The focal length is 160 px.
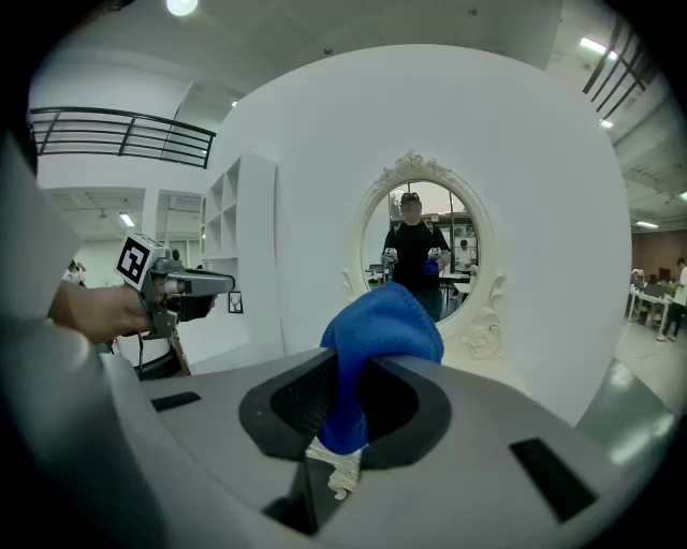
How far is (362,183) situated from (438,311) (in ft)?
2.040

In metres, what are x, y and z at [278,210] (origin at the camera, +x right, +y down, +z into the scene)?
(-0.447, -0.404, 0.982)

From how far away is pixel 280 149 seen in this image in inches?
37.30

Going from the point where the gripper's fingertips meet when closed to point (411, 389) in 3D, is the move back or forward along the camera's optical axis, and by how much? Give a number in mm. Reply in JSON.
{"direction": "back", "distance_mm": 48}

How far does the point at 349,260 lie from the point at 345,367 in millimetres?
601

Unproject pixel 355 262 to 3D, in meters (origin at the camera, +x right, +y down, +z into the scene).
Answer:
(0.039, -0.041, 0.669)

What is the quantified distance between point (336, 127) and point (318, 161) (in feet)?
0.715

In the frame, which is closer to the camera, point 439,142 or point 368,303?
point 368,303

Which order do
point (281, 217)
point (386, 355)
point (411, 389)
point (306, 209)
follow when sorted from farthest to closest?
point (281, 217), point (306, 209), point (386, 355), point (411, 389)

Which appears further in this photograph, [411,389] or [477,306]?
[477,306]

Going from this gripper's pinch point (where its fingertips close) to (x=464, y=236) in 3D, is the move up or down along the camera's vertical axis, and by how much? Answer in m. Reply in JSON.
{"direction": "up", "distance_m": 0.180}

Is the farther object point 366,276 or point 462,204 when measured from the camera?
point 366,276

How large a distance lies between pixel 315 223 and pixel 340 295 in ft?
1.313

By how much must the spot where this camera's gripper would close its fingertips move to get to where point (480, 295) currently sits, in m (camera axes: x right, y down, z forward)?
(0.453, 0.025, 0.340)

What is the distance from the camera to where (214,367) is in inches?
25.37

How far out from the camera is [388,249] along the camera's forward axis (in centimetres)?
64.8

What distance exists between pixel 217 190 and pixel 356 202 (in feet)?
4.367

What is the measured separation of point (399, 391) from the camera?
0.065 metres

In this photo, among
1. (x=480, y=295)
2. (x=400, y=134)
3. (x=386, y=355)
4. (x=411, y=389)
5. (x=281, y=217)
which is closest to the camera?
(x=411, y=389)

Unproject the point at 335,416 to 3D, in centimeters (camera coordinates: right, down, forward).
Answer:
(-0.8, 11.0, 9.8)

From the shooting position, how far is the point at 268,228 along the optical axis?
96.8cm

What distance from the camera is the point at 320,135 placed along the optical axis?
759 mm

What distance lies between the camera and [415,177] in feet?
1.716

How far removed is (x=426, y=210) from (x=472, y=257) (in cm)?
24.2

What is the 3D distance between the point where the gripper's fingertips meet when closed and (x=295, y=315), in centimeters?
94.6

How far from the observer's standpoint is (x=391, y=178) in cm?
55.1

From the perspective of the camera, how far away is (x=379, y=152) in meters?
0.601
